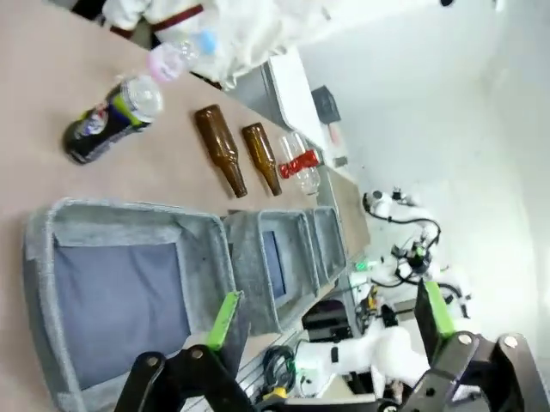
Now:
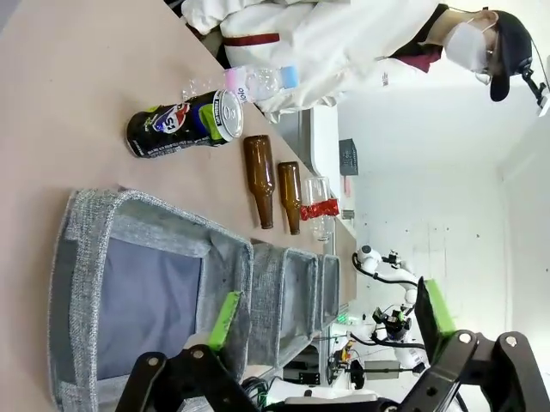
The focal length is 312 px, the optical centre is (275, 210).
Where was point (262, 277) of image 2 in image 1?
[242, 246]
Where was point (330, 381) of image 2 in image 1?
[362, 331]
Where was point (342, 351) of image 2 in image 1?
[368, 298]
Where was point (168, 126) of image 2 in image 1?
[94, 127]
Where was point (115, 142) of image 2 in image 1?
[56, 157]
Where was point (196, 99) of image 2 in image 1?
[111, 93]
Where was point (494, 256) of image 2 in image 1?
[497, 171]
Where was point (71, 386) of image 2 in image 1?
[66, 395]
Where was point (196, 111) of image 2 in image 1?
[112, 104]
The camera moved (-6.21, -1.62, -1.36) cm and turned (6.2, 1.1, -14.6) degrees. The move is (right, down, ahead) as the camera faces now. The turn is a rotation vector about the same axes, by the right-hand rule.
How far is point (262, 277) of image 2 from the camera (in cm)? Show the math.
Match in image 1: (242, 246)
Lens distortion: small
Corrected for the turn = (242, 246) rotated by (-6.2, -1.1, 14.6) degrees = (223, 270)
Disparity in x = 223 - 262 = -39 px
Pixels from centre = 223 - 275 = -52 px
Depth = (focal length * move right - pixels from centre * move ahead) / disparity = (312 * (-6.21) - (-52) * (-1.36)) / (-39) = (-1937.52 - 70.72) / (-39) = -2008.24 / (-39) = 51.5 cm
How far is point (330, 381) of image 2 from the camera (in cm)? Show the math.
Match in image 1: (362, 331)
Lens distortion: too large to triangulate
Estimated depth: about 188.4 cm
